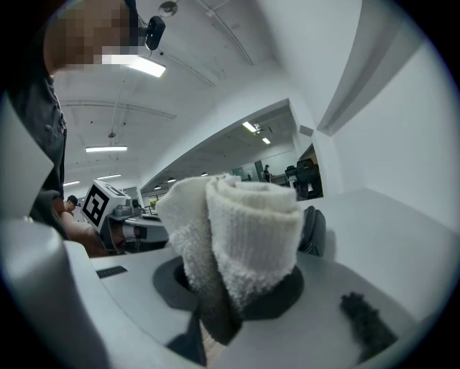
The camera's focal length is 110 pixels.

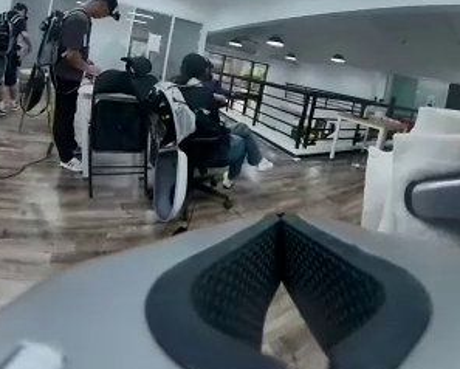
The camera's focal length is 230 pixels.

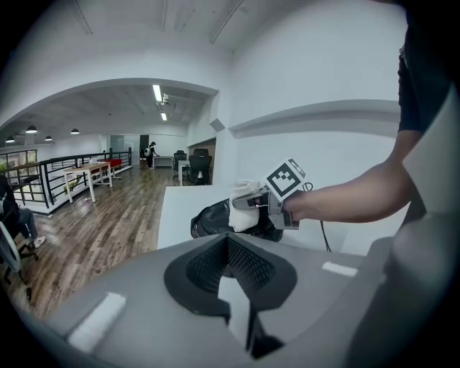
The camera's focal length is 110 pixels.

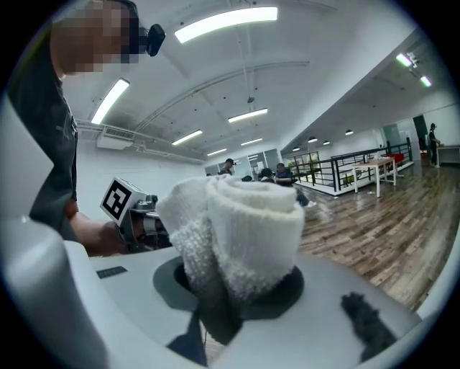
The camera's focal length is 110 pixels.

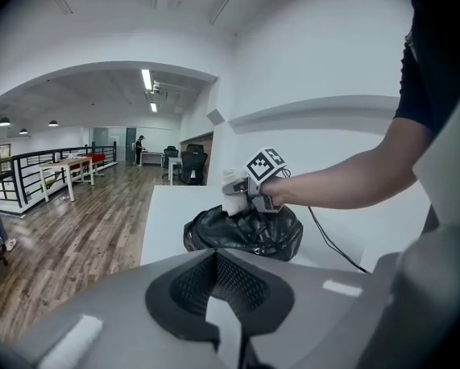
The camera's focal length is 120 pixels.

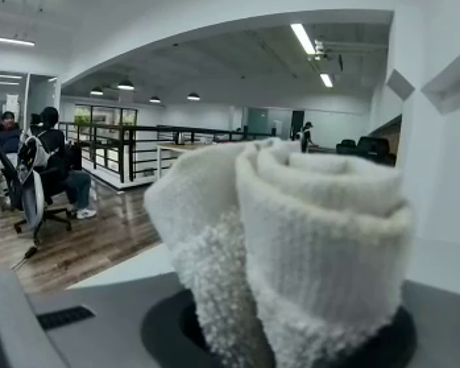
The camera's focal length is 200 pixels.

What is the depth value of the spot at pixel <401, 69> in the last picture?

around 2.7 feet

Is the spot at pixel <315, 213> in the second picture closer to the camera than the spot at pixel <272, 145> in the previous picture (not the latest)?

nope

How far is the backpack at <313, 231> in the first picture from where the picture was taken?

around 0.8 feet

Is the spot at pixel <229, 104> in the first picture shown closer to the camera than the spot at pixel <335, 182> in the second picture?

yep

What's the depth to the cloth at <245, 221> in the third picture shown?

around 1.0 feet

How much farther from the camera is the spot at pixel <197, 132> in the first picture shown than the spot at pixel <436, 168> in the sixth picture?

5.3 feet

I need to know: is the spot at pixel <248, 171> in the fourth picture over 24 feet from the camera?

nope

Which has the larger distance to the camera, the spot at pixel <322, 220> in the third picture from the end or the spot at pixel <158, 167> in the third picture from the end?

the spot at pixel <158, 167> in the third picture from the end

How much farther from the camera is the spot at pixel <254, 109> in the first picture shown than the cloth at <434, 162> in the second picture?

5.0 feet

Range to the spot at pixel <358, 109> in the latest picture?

around 14.2 feet

